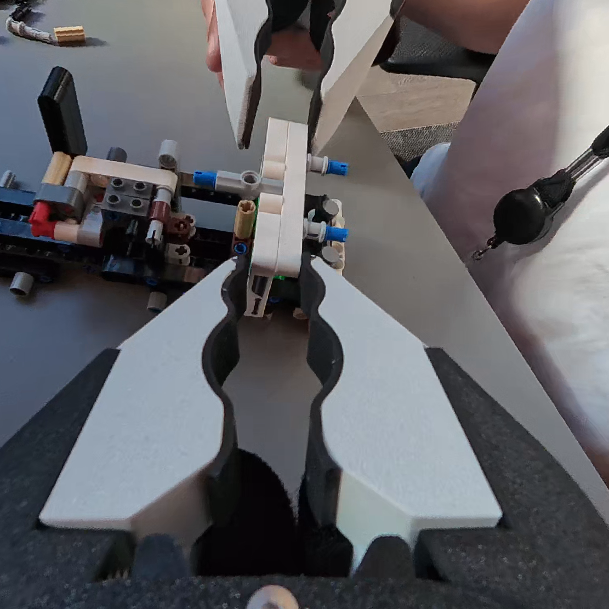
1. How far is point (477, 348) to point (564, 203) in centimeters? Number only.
8.9
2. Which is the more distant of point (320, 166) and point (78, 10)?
point (78, 10)
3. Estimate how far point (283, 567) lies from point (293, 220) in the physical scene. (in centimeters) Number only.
12.3
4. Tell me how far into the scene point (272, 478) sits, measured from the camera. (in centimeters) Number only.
17.0
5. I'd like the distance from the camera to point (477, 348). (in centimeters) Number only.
22.1
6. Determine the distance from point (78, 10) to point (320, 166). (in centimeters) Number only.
22.4
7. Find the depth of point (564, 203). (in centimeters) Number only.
23.6
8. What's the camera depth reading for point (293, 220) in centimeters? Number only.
15.3
